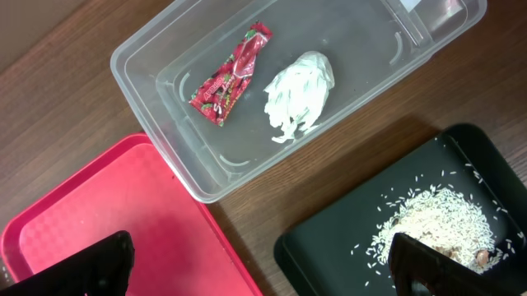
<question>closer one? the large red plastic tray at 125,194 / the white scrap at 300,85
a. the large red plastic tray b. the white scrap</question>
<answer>b.</answer>
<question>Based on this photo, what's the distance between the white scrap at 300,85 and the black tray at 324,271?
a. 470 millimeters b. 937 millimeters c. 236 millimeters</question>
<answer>c.</answer>
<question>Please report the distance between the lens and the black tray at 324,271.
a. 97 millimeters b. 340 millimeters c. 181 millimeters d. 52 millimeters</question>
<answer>b.</answer>
